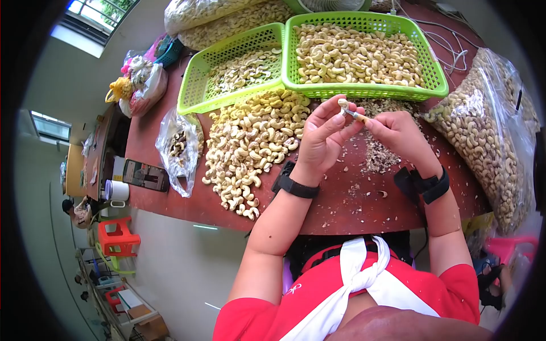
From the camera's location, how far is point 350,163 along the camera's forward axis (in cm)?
33.1

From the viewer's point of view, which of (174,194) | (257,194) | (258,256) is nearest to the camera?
(258,256)

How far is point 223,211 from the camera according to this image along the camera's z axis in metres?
0.402

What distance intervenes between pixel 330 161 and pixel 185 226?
1.160 meters

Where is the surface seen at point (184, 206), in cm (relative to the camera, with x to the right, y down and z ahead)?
(-28.3, 10.4, 45.1)

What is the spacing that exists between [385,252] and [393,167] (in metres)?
0.173

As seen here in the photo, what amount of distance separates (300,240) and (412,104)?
1.438 feet

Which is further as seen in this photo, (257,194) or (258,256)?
(257,194)

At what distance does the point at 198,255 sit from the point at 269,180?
980 mm

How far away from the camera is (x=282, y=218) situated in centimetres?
29.0

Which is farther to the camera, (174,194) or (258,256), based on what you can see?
(174,194)

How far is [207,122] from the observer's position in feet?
1.493

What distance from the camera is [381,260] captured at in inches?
7.67

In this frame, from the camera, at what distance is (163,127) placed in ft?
1.250

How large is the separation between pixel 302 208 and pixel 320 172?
2.89 inches

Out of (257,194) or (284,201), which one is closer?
(284,201)

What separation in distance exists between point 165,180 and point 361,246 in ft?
1.826

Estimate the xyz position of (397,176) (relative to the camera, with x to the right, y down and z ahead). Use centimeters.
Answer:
(19.6, 0.9, 24.9)

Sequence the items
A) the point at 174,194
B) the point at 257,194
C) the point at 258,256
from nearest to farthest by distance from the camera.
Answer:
1. the point at 258,256
2. the point at 257,194
3. the point at 174,194

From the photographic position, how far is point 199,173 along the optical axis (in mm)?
442

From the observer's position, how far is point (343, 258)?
249 mm

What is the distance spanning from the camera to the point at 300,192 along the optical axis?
284mm

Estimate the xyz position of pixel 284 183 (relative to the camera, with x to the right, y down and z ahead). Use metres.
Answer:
(0.006, 0.020, 0.292)
